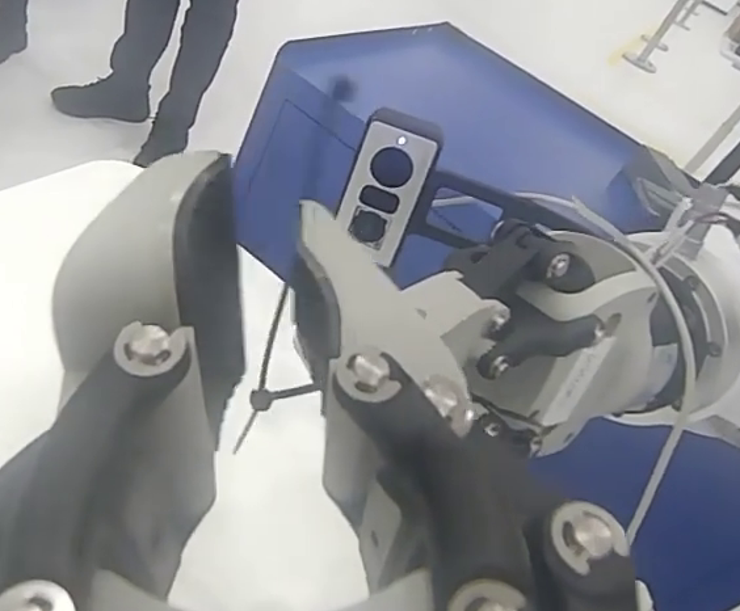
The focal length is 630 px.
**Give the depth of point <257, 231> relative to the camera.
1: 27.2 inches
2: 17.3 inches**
1

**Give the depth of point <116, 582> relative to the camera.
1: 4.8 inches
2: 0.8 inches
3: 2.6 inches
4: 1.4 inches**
3

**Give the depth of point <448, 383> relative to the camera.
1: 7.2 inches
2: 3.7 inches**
2

